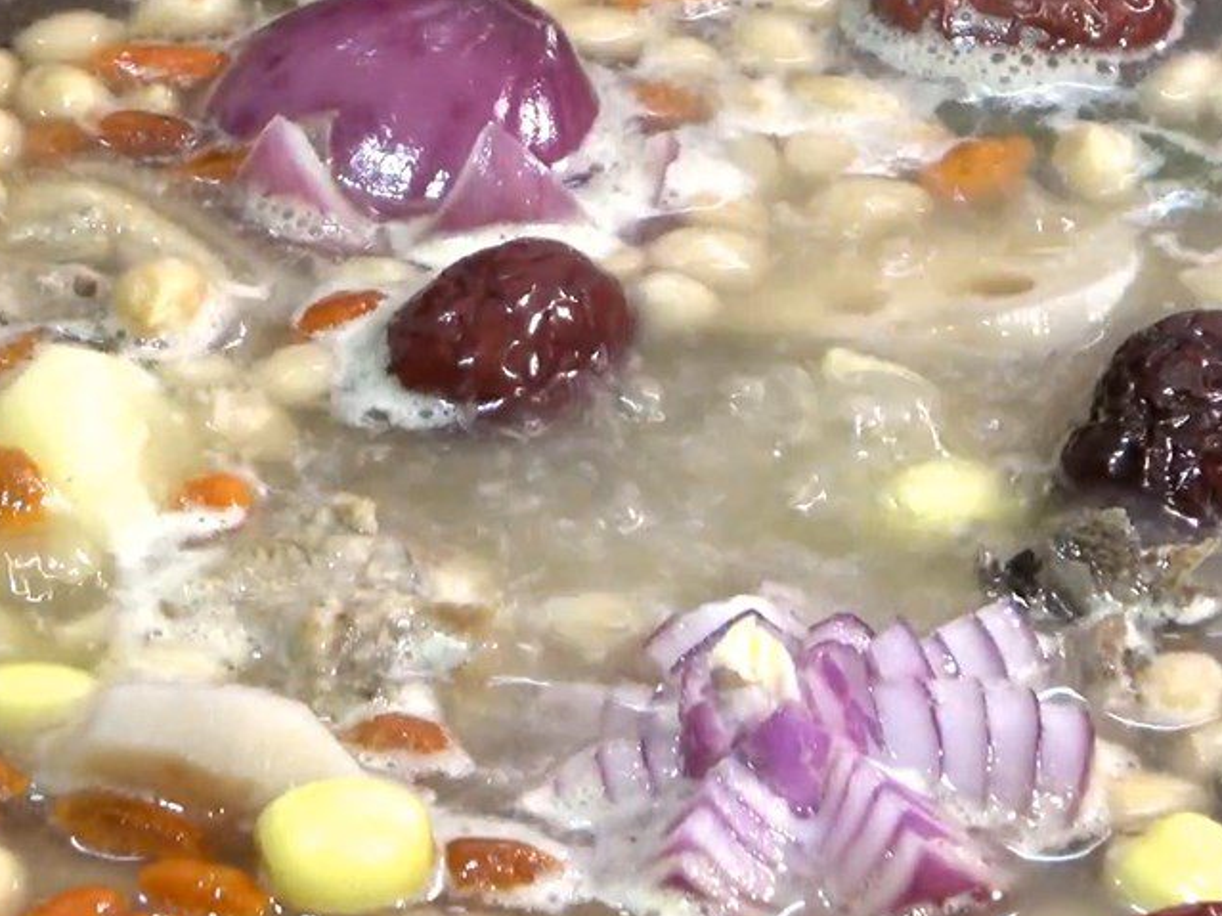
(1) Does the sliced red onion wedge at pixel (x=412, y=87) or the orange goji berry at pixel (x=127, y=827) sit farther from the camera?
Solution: the sliced red onion wedge
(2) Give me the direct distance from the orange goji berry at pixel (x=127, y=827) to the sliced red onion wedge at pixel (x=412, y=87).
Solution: roughly 4.8 in
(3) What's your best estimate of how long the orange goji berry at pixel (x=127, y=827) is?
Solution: roughly 0.6 in
